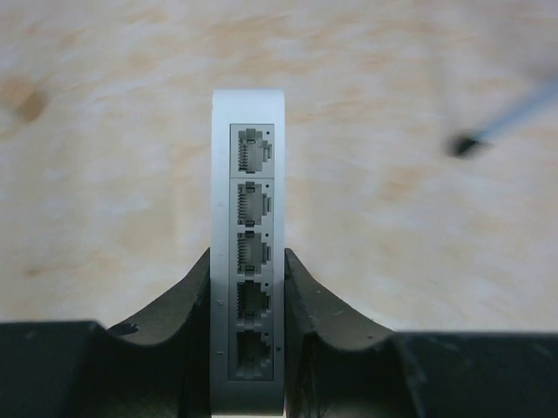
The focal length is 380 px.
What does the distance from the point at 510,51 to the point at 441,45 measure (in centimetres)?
7.2

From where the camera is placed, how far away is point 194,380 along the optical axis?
7.8 cm

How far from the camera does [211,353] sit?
104mm

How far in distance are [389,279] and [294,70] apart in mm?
212

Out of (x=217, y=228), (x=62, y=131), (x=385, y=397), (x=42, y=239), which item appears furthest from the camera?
(x=62, y=131)

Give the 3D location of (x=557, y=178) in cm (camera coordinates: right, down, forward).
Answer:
(26.0, -2.8, 37.1)

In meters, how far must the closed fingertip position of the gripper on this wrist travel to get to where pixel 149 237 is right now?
0.191

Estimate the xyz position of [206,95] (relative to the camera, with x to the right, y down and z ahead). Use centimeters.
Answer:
(-6.9, -10.7, 34.9)

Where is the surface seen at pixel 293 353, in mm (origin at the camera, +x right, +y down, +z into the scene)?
(3, 36, 95)

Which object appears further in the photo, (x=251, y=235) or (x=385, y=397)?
(x=251, y=235)

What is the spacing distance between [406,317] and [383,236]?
70mm

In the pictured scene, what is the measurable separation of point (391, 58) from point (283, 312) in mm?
344

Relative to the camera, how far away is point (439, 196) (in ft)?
1.157

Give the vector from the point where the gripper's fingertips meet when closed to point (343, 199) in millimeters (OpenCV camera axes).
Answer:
(69, -27, 192)

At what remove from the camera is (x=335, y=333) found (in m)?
0.070

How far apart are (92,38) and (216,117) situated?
12.57 inches

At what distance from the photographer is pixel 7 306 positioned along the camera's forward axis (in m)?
0.285

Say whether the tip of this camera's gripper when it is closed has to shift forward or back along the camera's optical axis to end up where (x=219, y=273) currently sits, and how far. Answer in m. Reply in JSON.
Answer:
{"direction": "back", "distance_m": 0.040}

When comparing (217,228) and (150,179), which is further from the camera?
(150,179)

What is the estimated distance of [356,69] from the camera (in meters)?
0.374

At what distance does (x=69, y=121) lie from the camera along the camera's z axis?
0.327 meters

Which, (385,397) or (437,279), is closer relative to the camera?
(385,397)

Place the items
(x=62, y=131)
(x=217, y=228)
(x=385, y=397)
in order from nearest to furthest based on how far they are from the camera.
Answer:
1. (x=385, y=397)
2. (x=217, y=228)
3. (x=62, y=131)

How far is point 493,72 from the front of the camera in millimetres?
392

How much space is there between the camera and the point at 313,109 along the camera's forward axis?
0.358 m

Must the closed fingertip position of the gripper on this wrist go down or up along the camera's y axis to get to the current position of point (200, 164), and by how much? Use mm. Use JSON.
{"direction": "up", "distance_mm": 59}

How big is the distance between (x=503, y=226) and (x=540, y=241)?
36 millimetres
